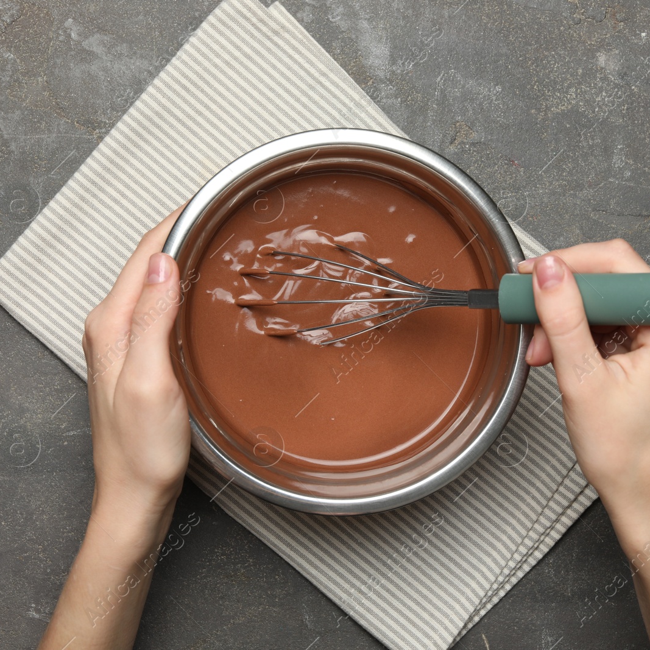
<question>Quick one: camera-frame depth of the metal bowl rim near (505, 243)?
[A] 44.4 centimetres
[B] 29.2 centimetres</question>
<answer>A</answer>
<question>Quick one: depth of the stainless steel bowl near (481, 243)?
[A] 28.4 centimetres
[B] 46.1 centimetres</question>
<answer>B</answer>
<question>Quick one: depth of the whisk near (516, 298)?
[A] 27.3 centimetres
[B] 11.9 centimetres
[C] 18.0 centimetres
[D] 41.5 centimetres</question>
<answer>D</answer>
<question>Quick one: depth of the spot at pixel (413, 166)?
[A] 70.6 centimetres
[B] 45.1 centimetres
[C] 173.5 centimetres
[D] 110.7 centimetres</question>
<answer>B</answer>
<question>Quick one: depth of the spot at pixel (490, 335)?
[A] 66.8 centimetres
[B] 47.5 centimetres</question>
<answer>B</answer>
